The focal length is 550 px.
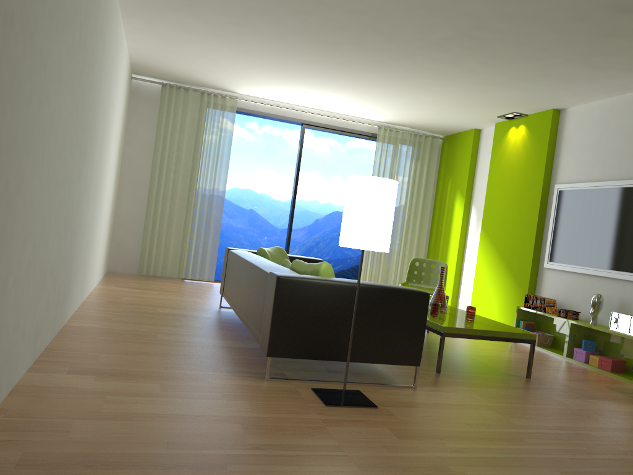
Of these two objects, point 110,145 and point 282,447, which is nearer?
point 282,447

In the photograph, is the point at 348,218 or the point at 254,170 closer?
the point at 348,218

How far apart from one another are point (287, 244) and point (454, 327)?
4.28 meters

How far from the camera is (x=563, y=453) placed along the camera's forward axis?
8.74 feet

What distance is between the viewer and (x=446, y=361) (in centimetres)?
446

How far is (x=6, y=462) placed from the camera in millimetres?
1852

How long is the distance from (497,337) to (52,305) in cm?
310

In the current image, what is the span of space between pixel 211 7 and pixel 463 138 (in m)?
4.60

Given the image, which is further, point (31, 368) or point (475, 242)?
point (475, 242)

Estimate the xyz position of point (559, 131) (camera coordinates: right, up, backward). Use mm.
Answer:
(2748, 1201, -6209)

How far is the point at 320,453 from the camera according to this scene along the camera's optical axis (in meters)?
2.28

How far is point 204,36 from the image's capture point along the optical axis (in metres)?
5.32

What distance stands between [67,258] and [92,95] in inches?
45.8

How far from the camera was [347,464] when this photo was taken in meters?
2.21

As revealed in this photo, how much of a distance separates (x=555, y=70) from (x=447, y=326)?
265 centimetres

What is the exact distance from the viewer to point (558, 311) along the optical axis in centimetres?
554

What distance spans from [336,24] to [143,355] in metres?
3.02

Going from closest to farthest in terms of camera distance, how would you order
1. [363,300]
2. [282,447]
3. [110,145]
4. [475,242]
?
[282,447], [363,300], [110,145], [475,242]

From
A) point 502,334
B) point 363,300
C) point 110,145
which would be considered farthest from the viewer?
point 110,145

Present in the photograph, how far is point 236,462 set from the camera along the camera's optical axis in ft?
6.86

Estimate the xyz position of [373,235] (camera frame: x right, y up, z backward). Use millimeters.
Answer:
(306, 12, -2937)

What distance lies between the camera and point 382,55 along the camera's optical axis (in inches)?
204

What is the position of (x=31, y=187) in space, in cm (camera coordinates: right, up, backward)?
(-126, 22, -242)
